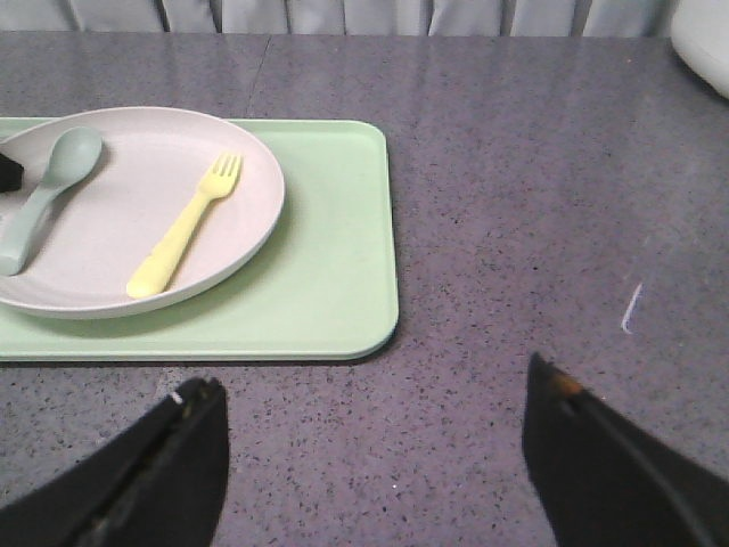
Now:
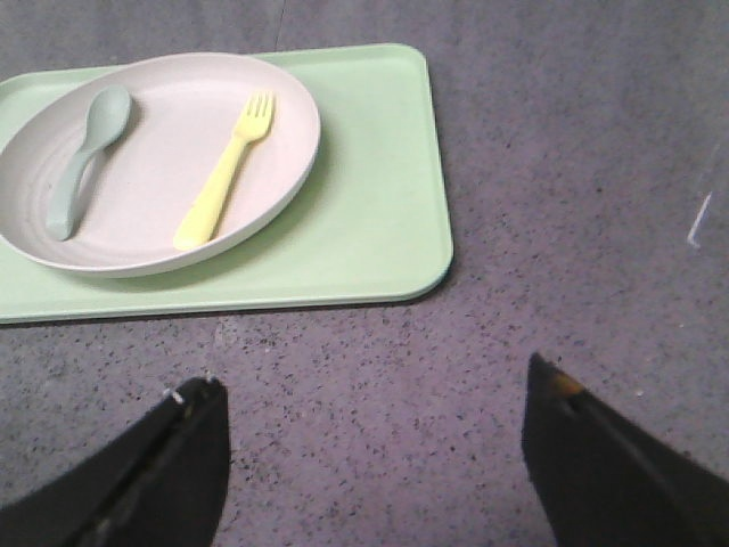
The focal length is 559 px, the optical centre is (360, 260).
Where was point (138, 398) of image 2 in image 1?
[70, 446]
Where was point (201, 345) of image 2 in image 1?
[141, 395]
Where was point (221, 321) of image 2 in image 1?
[165, 372]
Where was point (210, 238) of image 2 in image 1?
[164, 288]
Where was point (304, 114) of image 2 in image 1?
[267, 177]
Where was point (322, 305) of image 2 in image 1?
[269, 361]
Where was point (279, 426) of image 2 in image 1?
hidden
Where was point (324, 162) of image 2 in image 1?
[284, 224]
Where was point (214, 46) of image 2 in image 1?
[186, 107]
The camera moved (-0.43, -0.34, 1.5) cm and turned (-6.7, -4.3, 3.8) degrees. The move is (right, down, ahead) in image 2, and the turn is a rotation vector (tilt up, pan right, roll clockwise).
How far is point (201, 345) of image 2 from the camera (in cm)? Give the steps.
Match in image 1: (141, 395)
Lens distortion: small
With the camera's turn undone = (141, 395) rotated by (6.7, 4.3, -3.8) degrees = (199, 337)
Parallax in y = 337 − 345 = -8 px, too small to triangulate
Depth by eye ≈ 31.3 cm
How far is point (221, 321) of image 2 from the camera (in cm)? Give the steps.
Match in image 1: (165, 372)
Lens distortion: small
With the camera's turn undone = (165, 372) rotated by (6.7, 4.3, -3.8) degrees = (219, 314)
Parallax in y = 314 − 321 = -7 px, too small to triangulate
Depth by eye ≈ 32.2 cm
